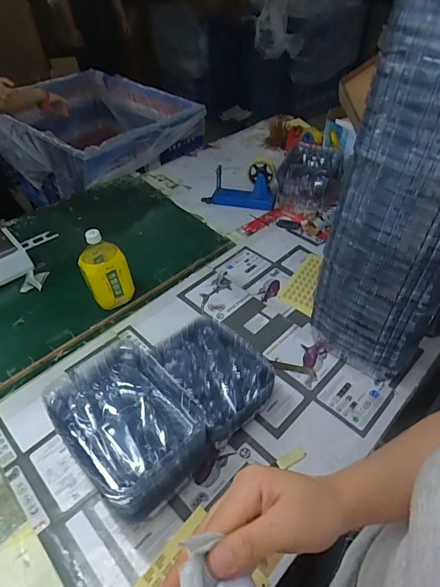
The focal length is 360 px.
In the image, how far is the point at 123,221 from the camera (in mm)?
1144

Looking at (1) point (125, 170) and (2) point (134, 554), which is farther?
(1) point (125, 170)

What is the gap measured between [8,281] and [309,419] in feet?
2.65

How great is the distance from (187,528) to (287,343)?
42.4cm

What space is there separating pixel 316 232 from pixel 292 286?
0.755 ft

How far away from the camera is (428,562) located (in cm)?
20.8

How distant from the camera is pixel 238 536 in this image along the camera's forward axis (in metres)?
0.24

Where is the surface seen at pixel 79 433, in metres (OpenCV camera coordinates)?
(-0.202, 0.202, 0.525)

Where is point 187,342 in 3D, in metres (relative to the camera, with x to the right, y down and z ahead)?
(-0.066, 0.102, 0.754)

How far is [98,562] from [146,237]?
794 mm

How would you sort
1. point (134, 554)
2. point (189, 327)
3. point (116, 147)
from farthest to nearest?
point (116, 147) > point (189, 327) > point (134, 554)

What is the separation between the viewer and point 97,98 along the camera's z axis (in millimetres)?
1733

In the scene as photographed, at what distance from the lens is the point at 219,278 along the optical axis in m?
0.97

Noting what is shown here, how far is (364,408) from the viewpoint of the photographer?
70.0cm

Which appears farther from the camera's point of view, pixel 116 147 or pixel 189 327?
pixel 116 147

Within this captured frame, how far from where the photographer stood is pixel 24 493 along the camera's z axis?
0.60 m

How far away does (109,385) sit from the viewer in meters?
0.57

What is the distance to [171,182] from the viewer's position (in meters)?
1.30

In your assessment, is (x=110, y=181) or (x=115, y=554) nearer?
(x=115, y=554)

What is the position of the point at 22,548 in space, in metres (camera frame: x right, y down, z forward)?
(-0.294, 0.380, 0.543)

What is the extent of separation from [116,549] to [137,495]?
149 mm

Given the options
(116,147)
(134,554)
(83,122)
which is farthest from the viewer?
(83,122)

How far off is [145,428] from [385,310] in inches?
16.92
